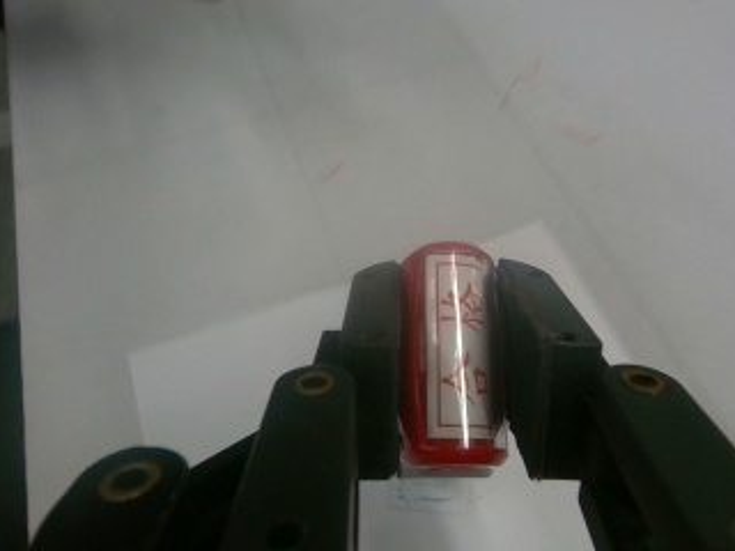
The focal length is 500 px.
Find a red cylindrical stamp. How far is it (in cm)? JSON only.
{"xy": [453, 428], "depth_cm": 8.1}
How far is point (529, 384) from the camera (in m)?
0.077
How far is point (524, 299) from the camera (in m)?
0.084
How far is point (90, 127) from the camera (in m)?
0.206
